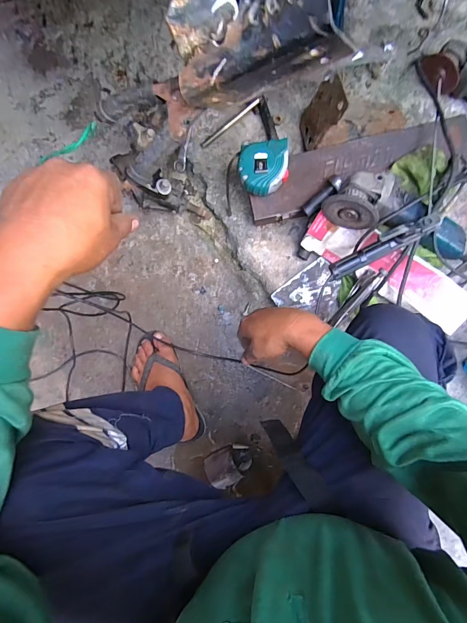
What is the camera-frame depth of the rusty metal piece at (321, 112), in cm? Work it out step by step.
Edges: (342, 84), (302, 148)
Real size across the view ≈ 13.8 cm
Size in pixels = √((342 - 302)² + (148 - 84)²) = 75 px
Focal length ≈ 330 px
Depth = focal length × real size / size in pixels = 330 × 13.8 / 75 = 60.7 cm
